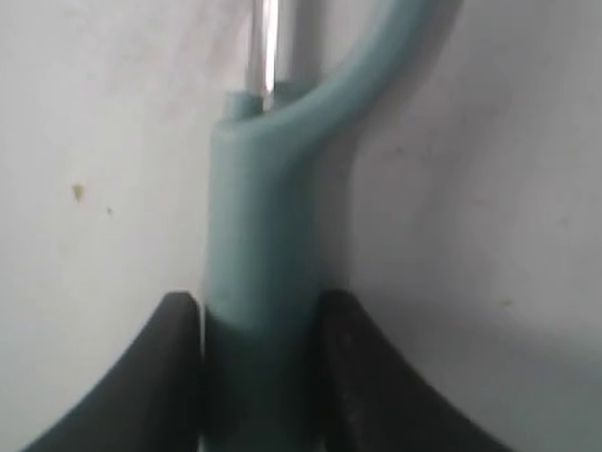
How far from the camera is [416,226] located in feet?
0.366

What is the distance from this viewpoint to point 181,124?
0.363ft

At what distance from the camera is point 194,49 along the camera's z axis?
0.106 metres

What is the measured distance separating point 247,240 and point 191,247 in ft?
0.056

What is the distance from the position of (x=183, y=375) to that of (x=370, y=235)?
3.8cm

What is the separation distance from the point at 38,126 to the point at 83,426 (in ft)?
0.183

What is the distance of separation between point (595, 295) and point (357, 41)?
0.055 m

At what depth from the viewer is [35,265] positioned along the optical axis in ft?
0.401

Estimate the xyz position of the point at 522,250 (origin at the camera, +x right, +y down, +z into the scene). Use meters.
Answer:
(0.035, 0.004, 0.111)

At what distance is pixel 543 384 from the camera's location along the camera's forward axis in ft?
0.387

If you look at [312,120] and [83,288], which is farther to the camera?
[83,288]

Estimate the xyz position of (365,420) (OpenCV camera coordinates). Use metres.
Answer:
(0.007, 0.022, 0.079)

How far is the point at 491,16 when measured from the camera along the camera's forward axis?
0.328ft

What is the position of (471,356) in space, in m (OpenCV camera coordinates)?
(0.029, 0.022, 0.118)

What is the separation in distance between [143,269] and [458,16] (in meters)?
0.068

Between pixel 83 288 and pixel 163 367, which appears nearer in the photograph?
pixel 163 367

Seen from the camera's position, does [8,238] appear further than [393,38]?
Yes

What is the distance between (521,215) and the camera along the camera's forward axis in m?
0.109

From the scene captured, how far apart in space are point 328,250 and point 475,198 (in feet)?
0.082

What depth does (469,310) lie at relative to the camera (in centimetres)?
11.5

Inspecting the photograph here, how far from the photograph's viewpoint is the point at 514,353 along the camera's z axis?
117mm
